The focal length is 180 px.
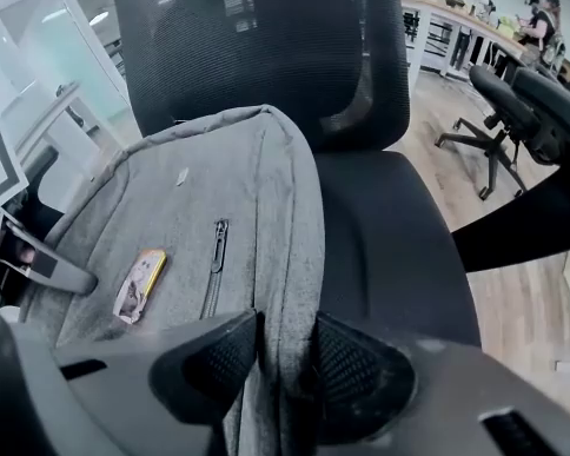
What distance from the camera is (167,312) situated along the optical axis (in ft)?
0.40

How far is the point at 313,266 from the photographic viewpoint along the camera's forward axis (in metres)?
0.10

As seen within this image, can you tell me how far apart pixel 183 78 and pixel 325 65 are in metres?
0.21

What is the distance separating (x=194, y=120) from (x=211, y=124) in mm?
32

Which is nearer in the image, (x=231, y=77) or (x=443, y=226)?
(x=443, y=226)

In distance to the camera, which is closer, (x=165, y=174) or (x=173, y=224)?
(x=173, y=224)

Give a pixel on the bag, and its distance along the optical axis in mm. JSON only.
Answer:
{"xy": [197, 215], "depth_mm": 147}

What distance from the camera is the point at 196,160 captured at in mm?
170

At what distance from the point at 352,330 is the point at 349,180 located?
21.1 cm

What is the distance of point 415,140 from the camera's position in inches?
33.14

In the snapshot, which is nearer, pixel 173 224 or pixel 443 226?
pixel 173 224

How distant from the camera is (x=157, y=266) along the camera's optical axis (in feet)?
0.43

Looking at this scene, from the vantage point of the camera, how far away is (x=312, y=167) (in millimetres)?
122

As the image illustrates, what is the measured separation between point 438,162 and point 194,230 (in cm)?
115.2

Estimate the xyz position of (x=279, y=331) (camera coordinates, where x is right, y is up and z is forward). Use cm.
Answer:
(-0.3, -5.8, 9.1)

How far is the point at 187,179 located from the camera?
0.536ft

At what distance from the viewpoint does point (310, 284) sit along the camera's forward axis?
0.10 metres

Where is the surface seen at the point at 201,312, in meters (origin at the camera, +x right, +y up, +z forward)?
(-0.062, -0.064, 0.119)
